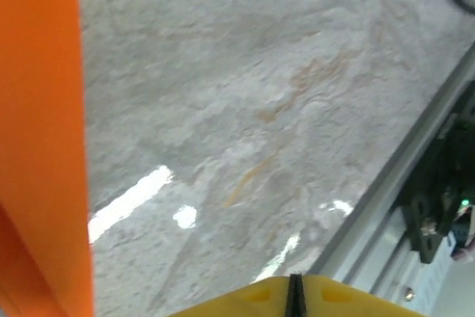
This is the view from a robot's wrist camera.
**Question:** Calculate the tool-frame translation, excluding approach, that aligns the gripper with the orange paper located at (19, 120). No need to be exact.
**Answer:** Move the gripper 7 centimeters to the left and 3 centimeters up.

